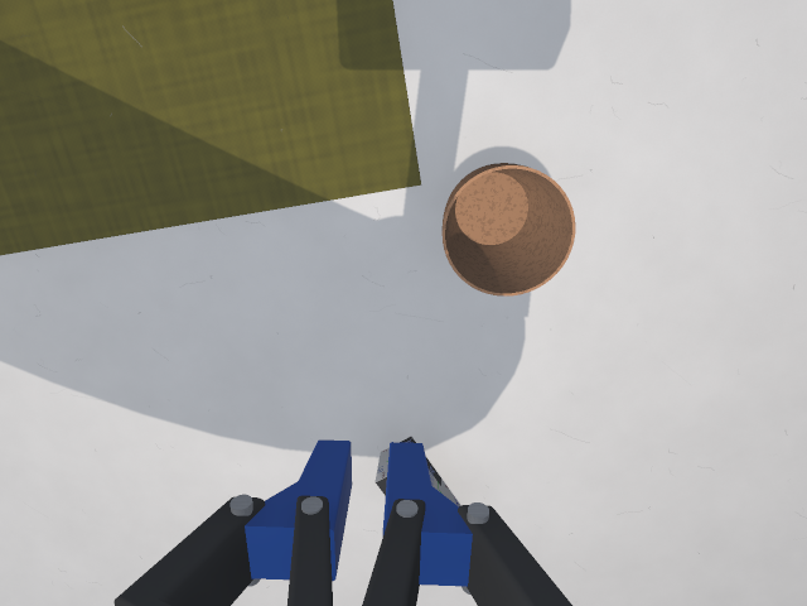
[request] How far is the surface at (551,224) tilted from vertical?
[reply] 4°.
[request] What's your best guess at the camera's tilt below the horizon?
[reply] 71°.
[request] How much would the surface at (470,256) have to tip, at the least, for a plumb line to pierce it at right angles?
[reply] 83°.
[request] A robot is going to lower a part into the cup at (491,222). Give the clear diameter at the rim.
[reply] 2.4 inches.
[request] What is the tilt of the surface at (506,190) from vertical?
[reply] 90°.
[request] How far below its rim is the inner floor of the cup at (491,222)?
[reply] 3.2 inches.
